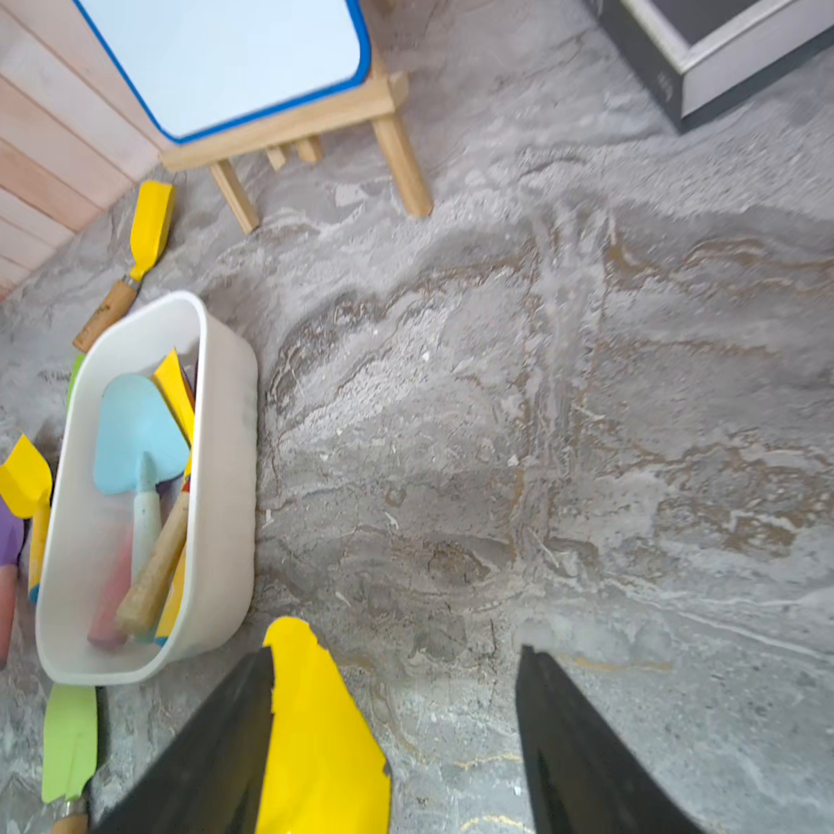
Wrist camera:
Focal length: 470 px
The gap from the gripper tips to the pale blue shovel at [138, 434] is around 35.3cm.
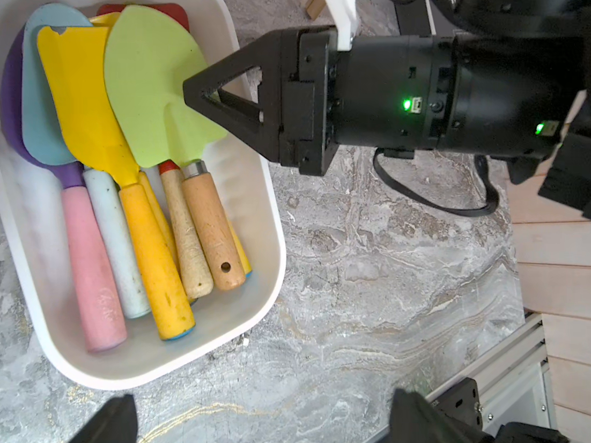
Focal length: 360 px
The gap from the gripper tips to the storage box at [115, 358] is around 16.1cm.
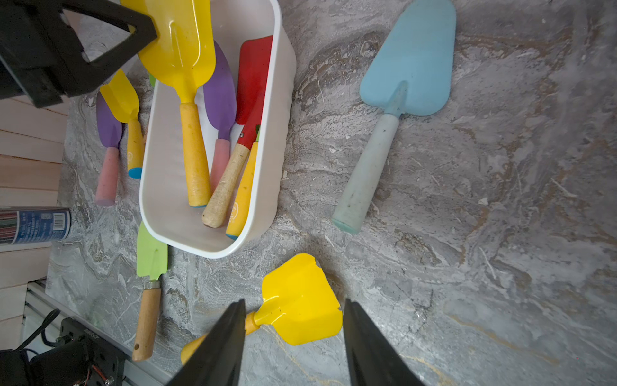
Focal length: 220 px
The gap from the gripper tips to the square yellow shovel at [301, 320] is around 14.5cm.
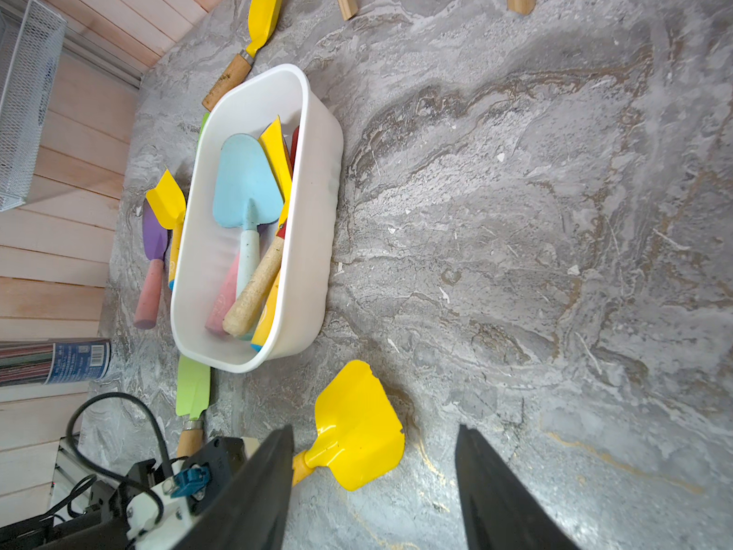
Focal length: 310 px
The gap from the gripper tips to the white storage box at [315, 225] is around 19.0cm.
